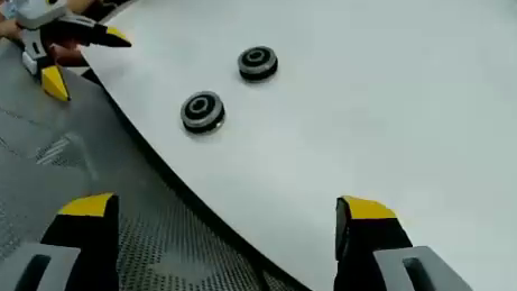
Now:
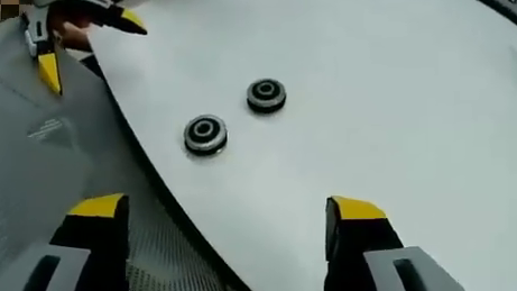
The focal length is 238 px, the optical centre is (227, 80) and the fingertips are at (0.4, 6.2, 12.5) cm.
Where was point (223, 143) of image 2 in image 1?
[221, 116]
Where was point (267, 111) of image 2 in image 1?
[260, 78]
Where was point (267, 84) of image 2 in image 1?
[257, 52]
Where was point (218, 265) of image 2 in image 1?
[243, 248]
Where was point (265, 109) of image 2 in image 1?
[257, 76]
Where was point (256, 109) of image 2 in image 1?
[248, 77]
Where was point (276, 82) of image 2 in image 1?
[265, 48]
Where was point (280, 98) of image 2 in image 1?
[272, 62]
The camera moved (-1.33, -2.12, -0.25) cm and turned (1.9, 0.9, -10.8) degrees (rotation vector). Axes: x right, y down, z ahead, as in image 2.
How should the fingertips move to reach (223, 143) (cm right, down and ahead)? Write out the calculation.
Same point in image 1: (221, 116)
Lens distortion: too large to triangulate
Depth by eye ≈ 22.5 cm
Right of the camera ≈ -0.3 cm
Down from the camera ≈ 6.1 cm
Offset = (right, down, depth) - fingertips = (-0.3, 6.1, 22.5) - (0.4, 6.2, 12.5) = (-0.7, -0.1, 10.0) cm
Would the fingertips close on that exact spot? no
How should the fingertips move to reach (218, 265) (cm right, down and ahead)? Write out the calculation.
Same point in image 1: (243, 248)
Lens distortion: too large to triangulate
Depth by eye ≈ 15.3 cm
Right of the camera ≈ -0.8 cm
Down from the camera ≈ 15.3 cm
Offset = (right, down, depth) - fingertips = (-0.8, 15.3, 15.3) - (0.4, 6.2, 12.5) = (-1.2, 9.1, 2.8) cm
Would the fingertips close on that exact spot? no
